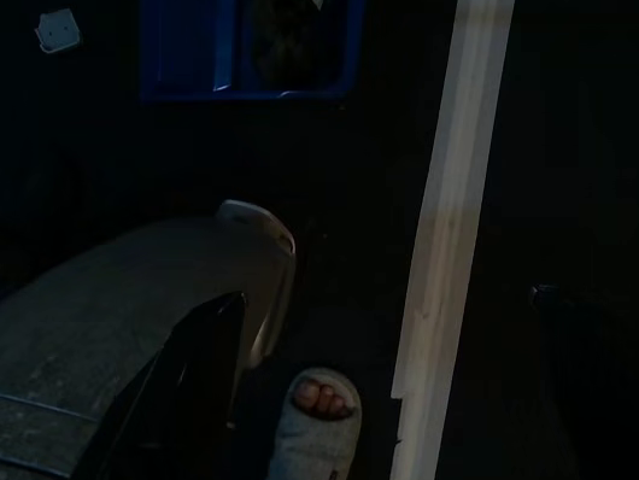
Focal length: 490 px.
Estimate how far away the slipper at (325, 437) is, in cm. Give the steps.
Real span ~ 9.6 cm
Opposite edges: (279, 425), (355, 445)
Span in the image = sqrt((355 - 279)**2 + (445 - 425)**2) = 79 px
Distance = focal length * real span / span in the image = 490 * 9.6 / 79 = 59.5 cm
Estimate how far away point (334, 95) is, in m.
0.483
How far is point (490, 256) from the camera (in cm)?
58.4
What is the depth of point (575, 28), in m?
0.569
